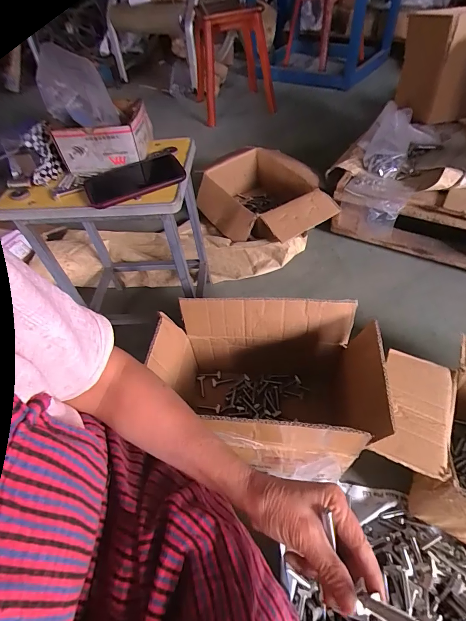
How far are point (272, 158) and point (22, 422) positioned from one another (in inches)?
47.05

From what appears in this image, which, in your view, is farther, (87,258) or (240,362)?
(87,258)

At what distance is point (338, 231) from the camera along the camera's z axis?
1.16 meters

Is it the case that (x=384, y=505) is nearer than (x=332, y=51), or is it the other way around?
(x=384, y=505)

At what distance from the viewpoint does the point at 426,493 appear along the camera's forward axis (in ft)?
1.83

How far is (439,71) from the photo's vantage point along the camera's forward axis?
3.542 feet

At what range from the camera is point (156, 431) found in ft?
1.17

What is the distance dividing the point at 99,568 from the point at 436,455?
0.49 m

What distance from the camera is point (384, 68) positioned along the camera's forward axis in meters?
2.21

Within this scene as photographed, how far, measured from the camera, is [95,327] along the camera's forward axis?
32.2 cm

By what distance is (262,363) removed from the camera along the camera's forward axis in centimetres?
81.2

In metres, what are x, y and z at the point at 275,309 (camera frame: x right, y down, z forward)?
(0.082, -0.001, 0.652)

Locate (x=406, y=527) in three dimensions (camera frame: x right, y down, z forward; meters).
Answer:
(0.313, 0.393, 0.616)

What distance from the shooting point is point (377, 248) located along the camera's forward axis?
1.11 metres

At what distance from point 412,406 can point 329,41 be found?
8.344 feet

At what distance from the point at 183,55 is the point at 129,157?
2248mm

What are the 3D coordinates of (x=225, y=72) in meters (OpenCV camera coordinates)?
(-0.044, -1.389, 1.985)

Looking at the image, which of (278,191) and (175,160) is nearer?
(175,160)

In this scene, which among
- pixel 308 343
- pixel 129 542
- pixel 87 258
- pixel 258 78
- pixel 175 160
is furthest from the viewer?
pixel 258 78

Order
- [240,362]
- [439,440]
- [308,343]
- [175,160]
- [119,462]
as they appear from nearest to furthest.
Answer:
1. [119,462]
2. [439,440]
3. [175,160]
4. [308,343]
5. [240,362]

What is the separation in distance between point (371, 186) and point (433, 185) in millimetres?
164

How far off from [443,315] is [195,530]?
89.7 cm

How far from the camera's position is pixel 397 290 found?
1.02 meters
